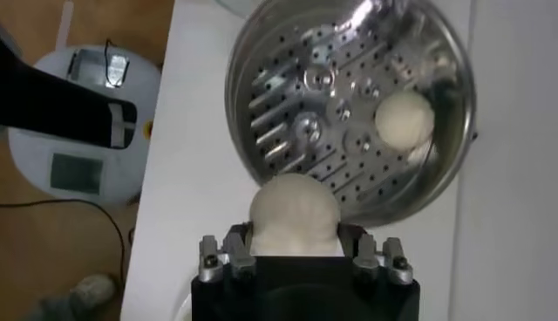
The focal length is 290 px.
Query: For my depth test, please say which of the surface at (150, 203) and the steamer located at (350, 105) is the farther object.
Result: surface at (150, 203)
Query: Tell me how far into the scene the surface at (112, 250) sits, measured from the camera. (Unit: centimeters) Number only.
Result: 122.8
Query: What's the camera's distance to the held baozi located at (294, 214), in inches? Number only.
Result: 9.0
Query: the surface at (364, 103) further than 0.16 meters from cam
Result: yes
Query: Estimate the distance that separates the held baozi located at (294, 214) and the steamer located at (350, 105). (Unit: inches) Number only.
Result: 8.7
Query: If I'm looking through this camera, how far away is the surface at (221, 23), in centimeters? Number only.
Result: 54.7
